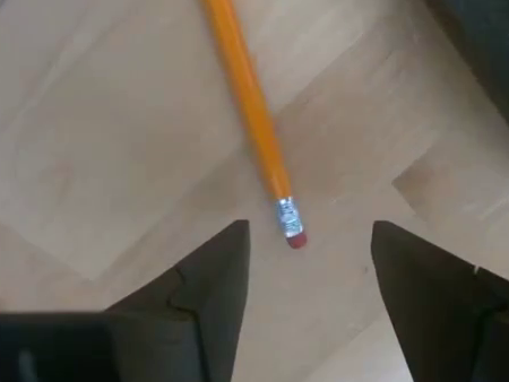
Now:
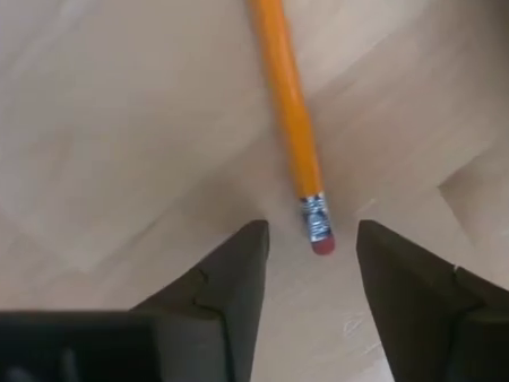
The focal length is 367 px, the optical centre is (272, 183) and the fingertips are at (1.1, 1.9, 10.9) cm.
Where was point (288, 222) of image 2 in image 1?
[266, 223]
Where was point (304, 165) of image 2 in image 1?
[274, 173]
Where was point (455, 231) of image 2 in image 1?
[411, 217]
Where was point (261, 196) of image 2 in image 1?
[241, 204]
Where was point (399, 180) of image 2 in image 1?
[358, 180]
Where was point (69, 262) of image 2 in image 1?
[80, 272]
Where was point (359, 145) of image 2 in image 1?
[320, 155]
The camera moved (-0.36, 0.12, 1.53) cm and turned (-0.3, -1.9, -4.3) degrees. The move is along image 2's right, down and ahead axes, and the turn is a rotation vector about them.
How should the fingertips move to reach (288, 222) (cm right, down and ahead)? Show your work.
Match in image 1: (266, 223)
Lens distortion: small, but the shift is too small to rely on once the turn is undone
Depth by eye ≈ 9.6 cm
Right of the camera = (x − centre x) × depth ÷ focal length = (288 − 272) × 9.6 ÷ 367 = 0.4 cm
Down from the camera = (y − centre y) × depth ÷ focal length = (222 − 183) × 9.6 ÷ 367 = 1.0 cm
From the fingertips = (right, down, depth) − fingertips = (0.4, 1.0, 9.6) − (1.1, 1.9, 10.9) = (-0.7, -0.9, -1.3) cm
Between the fingers? maybe
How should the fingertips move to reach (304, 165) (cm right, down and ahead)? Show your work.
Match in image 1: (274, 173)
Lens distortion: small
Corrected for the turn = (274, 173) rotated by (0.3, 1.9, 4.3) degrees = (287, 172)
Parallax in x = 287 − 304 = -17 px
Pixels from centre = 287 − 272 = 15 px
Depth = (focal length × move right − pixels from centre × move ahead) ÷ parallax = (367 × (-0.36) − 15 × 1.53) ÷ (-17) = (-132.12 − 22.95) ÷ (-17) = -155.07 ÷ (-17) = 9.1 cm
Right of the camera = (x − centre x) × depth ÷ focal length = (304 − 272) × 9.1 ÷ 367 = 0.8 cm
Down from the camera = (y − centre y) × depth ÷ focal length = (165 − 183) × 9.1 ÷ 367 = -0.4 cm
From the fingertips = (right, down, depth) − fingertips = (0.8, -0.4, 9.1) − (1.1, 1.9, 10.9) = (-0.3, -2.3, -1.8) cm
Between the fingers? no
